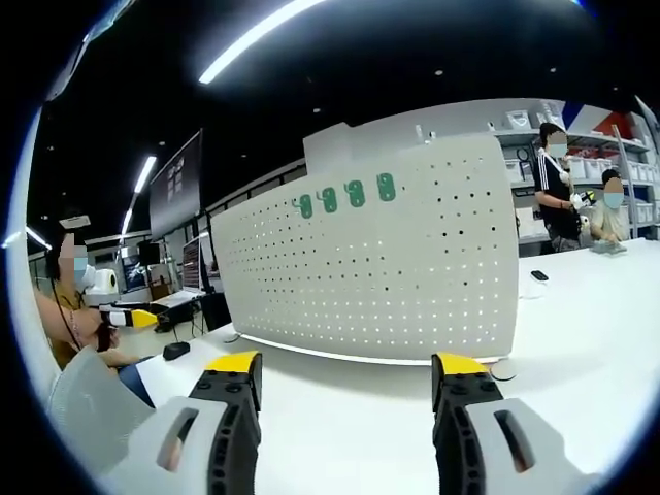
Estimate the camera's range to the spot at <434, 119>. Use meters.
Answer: It's roughly 2.318 m from the lens.
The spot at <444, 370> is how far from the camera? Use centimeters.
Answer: Around 8.2 cm.
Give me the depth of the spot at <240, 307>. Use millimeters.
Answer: Maybe 558 mm.
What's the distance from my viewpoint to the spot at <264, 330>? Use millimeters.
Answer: 525 mm from the camera.
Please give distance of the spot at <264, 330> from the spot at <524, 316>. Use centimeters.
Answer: About 66.4 cm, straight-line.
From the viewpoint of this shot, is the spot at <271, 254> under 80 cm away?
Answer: Yes.
